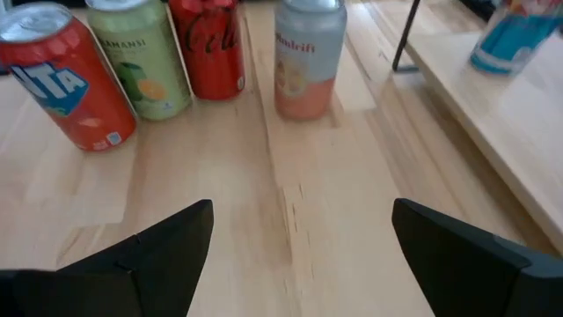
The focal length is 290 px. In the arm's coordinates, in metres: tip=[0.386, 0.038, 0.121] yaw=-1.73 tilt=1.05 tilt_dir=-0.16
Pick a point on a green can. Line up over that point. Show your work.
Green can: at (141, 57)
Where the gripper would land: (292, 299)
Offset right in the image ≈ -0.134 m
Offset up in the image ≈ 0.177 m
Image right, in the arm's axes = (cos(yaw), sin(yaw)) = (cos(-1.73), sin(-1.73)) = (-0.159, -0.987)
Image up, in the arm's axes = (-sin(yaw), cos(yaw)) = (0.987, -0.159)
Move = offset right × image right + offset up × image up = -0.134 × (-0.159, -0.987) + 0.177 × (0.987, -0.159) = (0.196, 0.104) m
New position = tip + move = (0.386, 0.038) + (0.196, 0.104) = (0.582, 0.142) m
Distance to move = √(0.196² + 0.104²) = 0.222 m
Lined up before the move (within 0.02 m)? 0.222 ≥ 0.02, so no
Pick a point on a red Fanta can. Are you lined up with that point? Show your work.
Red Fanta can: at (61, 75)
Where the gripper would land: (292, 299)
Offset right in the image ≈ -0.178 m
Offset up in the image ≈ 0.133 m
Image right, in the arm's axes = (cos(yaw), sin(yaw)) = (cos(-1.73), sin(-1.73)) = (-0.159, -0.987)
Image up, in the arm's axes = (-sin(yaw), cos(yaw)) = (0.987, -0.159)
Move = offset right × image right + offset up × image up = -0.178 × (-0.159, -0.987) + 0.133 × (0.987, -0.159) = (0.160, 0.155) m
New position = tip + move = (0.386, 0.038) + (0.160, 0.155) = (0.546, 0.193) m
Distance to move = √(0.160² + 0.155²) = 0.223 m
Lined up (within 0.02 m)? 0.223 ≥ 0.02, so no
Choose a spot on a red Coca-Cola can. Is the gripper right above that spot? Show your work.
Red Coca-Cola can: at (207, 48)
Where the gripper would land: (292, 299)
Offset right in the image ≈ -0.081 m
Offset up in the image ≈ 0.206 m
Image right, in the arm's axes = (cos(yaw), sin(yaw)) = (cos(-1.73), sin(-1.73)) = (-0.159, -0.987)
Image up, in the arm's axes = (-sin(yaw), cos(yaw)) = (0.987, -0.159)
Move = offset right × image right + offset up × image up = -0.081 × (-0.159, -0.987) + 0.206 × (0.987, -0.159) = (0.216, 0.047) m
New position = tip + move = (0.386, 0.038) + (0.216, 0.047) = (0.602, 0.085) m
Distance to move = √(0.216² + 0.047²) = 0.221 m
Lined up (within 0.02 m)? 0.221 ≥ 0.02, so no
